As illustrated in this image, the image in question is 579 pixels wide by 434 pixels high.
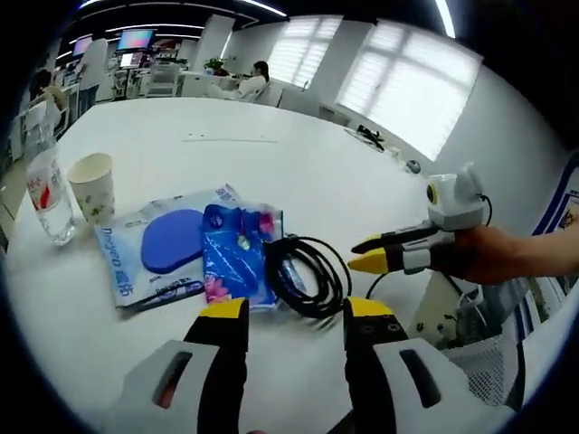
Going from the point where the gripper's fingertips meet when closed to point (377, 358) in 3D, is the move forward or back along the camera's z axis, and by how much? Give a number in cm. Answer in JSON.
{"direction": "back", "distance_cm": 7.2}

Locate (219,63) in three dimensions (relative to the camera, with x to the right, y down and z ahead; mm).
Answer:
(-1404, -2780, 2468)

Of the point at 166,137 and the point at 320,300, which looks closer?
the point at 320,300

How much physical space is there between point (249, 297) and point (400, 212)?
52.8 cm

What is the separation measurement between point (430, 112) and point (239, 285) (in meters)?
2.679

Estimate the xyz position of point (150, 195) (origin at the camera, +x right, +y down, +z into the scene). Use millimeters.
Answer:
(-222, -30, 229)

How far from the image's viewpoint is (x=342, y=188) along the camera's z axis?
0.485 meters

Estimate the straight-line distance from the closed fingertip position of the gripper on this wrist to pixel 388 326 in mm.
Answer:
70

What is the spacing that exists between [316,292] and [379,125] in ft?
8.750

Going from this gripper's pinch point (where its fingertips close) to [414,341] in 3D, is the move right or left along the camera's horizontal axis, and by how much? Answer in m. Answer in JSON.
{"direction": "right", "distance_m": 0.053}

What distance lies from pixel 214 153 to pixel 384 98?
8.710 feet

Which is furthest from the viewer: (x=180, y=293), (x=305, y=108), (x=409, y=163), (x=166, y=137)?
(x=305, y=108)

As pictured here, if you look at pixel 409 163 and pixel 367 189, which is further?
pixel 409 163

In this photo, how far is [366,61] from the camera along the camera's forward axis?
2051mm

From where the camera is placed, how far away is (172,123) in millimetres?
439

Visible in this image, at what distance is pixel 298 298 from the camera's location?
6.97 inches

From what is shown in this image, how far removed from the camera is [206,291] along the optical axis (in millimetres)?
163

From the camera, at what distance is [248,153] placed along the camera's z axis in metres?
0.441

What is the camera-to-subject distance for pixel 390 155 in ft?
4.776

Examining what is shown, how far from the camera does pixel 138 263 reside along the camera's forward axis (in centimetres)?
14.7

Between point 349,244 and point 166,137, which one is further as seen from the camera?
point 166,137

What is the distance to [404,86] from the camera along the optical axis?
1814mm

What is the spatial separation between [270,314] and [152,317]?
12.6 cm

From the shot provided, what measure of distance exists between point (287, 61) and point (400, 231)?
14.599 ft

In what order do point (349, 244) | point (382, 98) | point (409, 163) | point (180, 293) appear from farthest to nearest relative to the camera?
point (382, 98) > point (409, 163) > point (349, 244) > point (180, 293)

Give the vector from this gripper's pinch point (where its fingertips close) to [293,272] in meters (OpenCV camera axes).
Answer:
(0.000, 0.021, 0.107)

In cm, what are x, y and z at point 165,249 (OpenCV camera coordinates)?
(-14.4, 3.7, 17.3)
